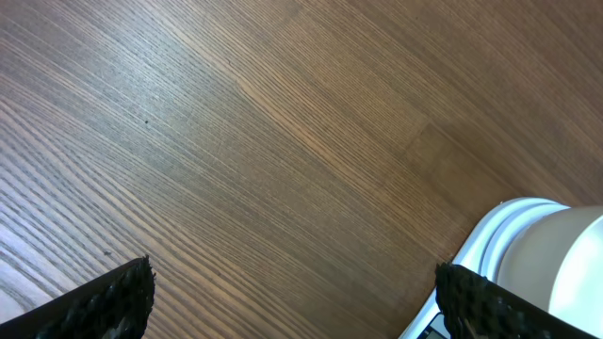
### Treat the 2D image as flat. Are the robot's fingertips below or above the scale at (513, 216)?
Below.

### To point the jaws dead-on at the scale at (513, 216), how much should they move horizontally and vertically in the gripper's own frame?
19.8 centimeters right and 9.0 centimeters down.

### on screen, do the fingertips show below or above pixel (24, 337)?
Above.

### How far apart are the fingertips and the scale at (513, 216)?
Around 27.3 centimeters.

